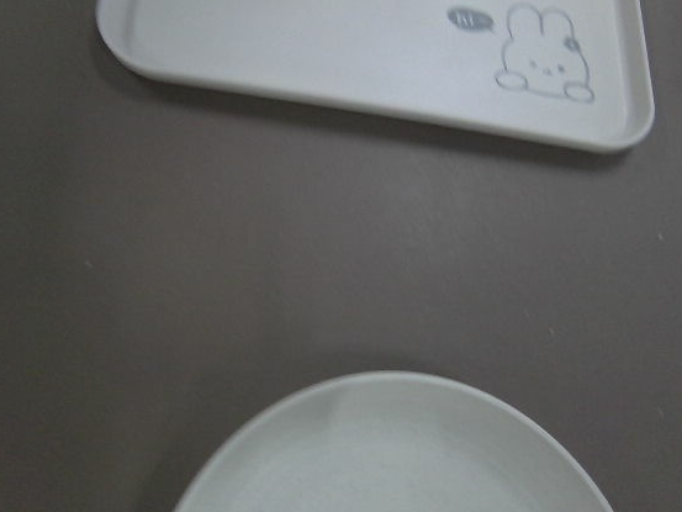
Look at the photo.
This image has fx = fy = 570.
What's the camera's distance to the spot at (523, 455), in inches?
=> 9.0 inches
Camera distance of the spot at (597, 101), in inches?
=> 11.9 inches
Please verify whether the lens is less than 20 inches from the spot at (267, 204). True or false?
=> true
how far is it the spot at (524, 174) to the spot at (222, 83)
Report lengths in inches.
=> 6.0 inches
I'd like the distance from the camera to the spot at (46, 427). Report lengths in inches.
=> 8.3 inches
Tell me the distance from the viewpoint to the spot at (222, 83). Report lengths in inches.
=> 10.5 inches
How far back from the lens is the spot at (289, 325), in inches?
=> 9.4 inches
